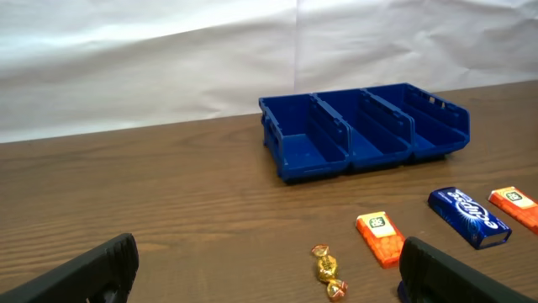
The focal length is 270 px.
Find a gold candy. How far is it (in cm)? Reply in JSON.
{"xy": [328, 265], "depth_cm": 27.1}
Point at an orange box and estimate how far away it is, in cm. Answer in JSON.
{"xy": [382, 235], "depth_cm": 29.8}
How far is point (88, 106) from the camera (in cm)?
54.8
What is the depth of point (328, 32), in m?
0.561
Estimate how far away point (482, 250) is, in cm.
29.3
